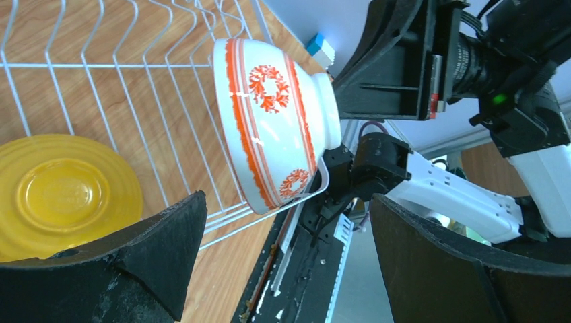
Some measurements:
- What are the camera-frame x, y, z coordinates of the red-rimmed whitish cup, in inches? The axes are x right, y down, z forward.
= (-0.3, -1.3, 5.7)
